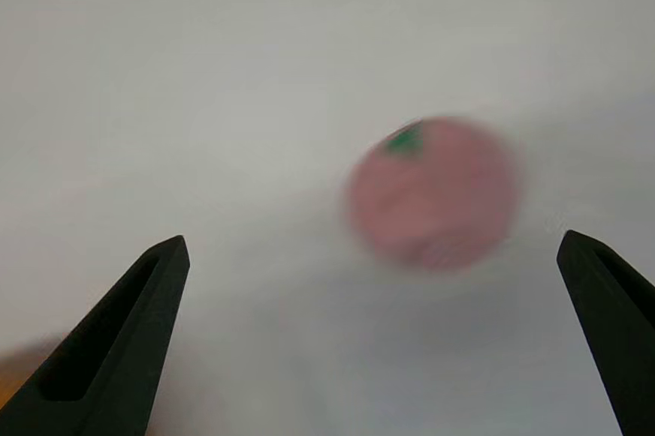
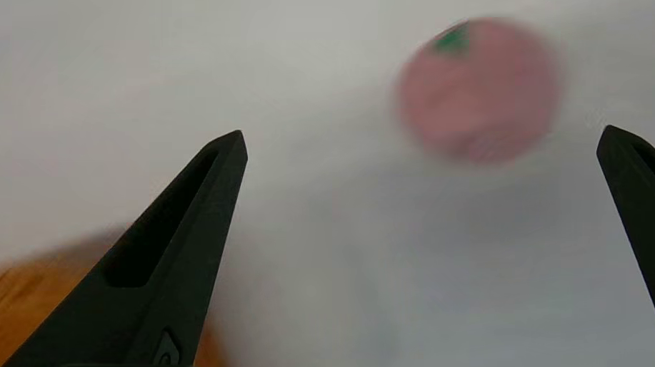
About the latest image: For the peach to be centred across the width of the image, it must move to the left.
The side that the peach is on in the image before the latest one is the right.
